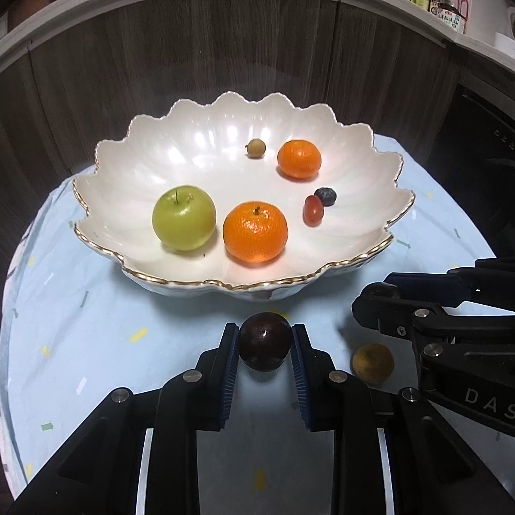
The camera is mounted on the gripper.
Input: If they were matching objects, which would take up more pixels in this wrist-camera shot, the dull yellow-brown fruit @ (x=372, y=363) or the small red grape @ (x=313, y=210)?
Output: The dull yellow-brown fruit
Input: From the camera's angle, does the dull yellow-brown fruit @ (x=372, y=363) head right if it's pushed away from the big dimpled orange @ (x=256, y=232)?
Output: Yes
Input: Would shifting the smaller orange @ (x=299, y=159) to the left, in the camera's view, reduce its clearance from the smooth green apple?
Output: Yes
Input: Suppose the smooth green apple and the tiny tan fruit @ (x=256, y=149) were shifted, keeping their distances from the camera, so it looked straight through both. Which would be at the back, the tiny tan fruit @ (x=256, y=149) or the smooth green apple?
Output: The tiny tan fruit
